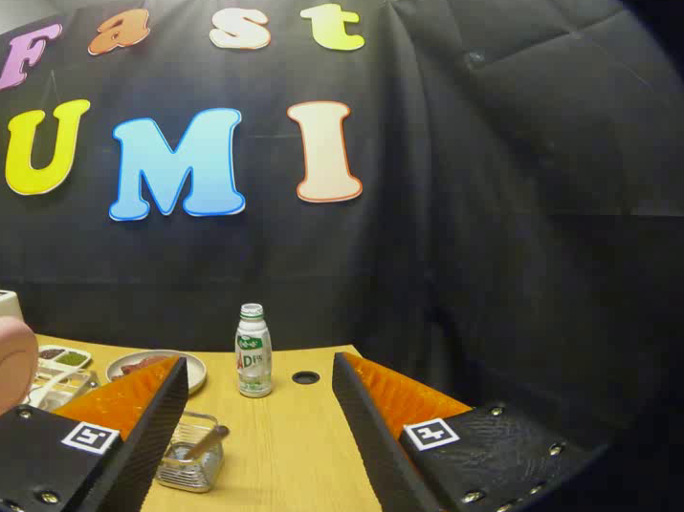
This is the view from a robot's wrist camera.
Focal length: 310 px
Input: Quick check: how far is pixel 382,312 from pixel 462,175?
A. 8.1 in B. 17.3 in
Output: B
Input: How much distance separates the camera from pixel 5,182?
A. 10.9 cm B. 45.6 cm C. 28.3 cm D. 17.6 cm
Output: B
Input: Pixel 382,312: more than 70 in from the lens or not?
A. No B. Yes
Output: A
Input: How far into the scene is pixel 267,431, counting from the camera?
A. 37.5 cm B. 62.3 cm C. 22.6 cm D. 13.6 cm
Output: A
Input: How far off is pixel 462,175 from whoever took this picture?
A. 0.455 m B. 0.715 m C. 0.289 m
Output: B
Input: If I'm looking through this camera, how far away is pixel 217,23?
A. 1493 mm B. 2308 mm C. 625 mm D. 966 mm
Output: C
